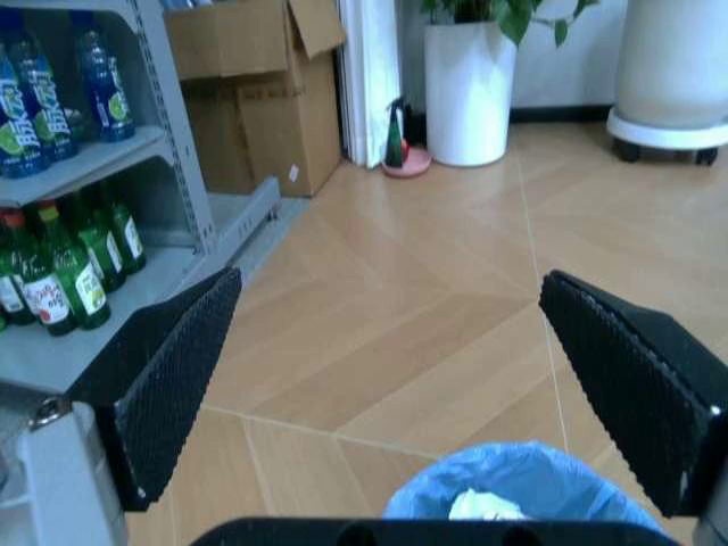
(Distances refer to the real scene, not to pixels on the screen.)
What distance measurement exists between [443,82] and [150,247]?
1145mm

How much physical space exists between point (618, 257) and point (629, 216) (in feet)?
0.73

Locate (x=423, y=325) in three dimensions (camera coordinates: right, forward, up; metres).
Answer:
(0.148, 0.874, -0.091)

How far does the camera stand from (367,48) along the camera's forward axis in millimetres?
1473

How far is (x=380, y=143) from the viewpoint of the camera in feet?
5.33

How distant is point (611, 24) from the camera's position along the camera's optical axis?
165.2cm

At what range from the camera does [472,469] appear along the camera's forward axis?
13.52 inches

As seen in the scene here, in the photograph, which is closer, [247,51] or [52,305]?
[52,305]

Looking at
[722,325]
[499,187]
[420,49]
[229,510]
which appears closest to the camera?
[229,510]

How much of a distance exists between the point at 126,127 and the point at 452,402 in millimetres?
847

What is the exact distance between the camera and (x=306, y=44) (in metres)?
1.26

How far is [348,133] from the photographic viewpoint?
5.492ft

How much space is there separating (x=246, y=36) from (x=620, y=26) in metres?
1.63

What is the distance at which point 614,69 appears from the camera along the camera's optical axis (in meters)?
1.71

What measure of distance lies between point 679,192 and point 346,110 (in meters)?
1.25

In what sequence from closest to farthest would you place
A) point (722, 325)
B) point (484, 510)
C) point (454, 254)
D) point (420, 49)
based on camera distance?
1. point (484, 510)
2. point (722, 325)
3. point (454, 254)
4. point (420, 49)

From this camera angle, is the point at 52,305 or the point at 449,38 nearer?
the point at 52,305

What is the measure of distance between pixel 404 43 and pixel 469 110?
52.5cm

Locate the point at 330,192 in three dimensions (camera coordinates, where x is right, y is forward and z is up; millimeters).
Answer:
(-127, 1507, 251)

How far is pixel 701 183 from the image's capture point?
1.22m

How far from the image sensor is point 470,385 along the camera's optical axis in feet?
2.42

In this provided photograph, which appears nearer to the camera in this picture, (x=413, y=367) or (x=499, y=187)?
(x=413, y=367)

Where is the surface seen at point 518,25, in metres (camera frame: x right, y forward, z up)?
(0.539, 1.256, 0.643)
